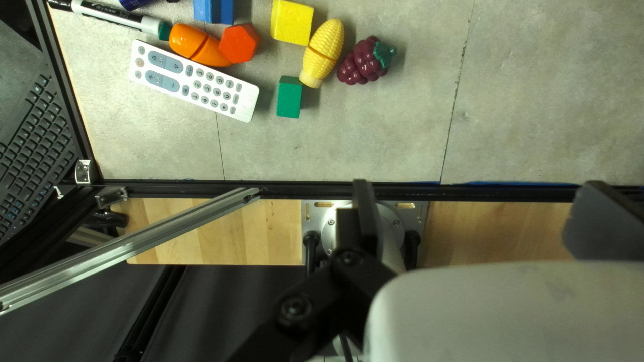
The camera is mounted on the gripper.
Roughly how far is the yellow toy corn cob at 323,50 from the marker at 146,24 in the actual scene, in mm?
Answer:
198
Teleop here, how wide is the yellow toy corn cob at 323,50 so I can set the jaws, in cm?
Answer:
3.5
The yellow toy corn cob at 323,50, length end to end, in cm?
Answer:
7.8
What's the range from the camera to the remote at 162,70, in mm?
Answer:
417
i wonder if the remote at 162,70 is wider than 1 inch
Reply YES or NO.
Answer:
YES
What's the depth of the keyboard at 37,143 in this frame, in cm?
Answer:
57.2
